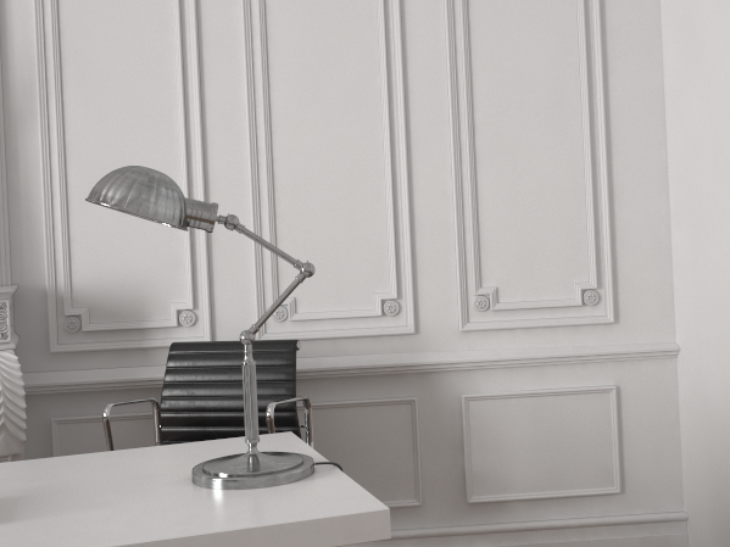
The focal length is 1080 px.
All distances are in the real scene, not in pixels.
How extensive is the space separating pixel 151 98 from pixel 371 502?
233 cm

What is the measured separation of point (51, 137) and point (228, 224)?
1.88 metres

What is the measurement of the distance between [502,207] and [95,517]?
227 centimetres

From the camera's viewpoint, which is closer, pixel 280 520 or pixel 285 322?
pixel 280 520

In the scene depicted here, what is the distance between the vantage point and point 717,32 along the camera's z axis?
3673 mm

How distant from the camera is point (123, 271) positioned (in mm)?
4049

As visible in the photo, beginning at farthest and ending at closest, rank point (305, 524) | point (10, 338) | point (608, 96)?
point (608, 96) > point (10, 338) > point (305, 524)

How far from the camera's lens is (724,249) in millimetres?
3720

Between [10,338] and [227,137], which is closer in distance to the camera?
[10,338]

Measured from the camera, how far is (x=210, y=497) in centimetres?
225

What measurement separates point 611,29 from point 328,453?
192 cm

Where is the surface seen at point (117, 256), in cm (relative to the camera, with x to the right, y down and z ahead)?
(-91, -7, 405)

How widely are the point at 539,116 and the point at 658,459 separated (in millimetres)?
1387

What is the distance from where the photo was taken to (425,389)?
4.07m

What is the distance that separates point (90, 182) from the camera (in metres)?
4.04

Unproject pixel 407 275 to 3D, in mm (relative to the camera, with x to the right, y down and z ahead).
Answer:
(161, 8, 4044)

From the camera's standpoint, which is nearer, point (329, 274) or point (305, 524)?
point (305, 524)

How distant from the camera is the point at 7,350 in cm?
367

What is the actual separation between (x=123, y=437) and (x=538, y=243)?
1702 millimetres

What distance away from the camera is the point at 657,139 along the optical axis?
403 cm

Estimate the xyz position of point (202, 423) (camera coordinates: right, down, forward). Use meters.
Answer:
(-0.55, 0.51, 3.73)

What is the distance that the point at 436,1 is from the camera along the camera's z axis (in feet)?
13.2

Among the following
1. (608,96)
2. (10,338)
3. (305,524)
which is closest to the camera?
(305,524)
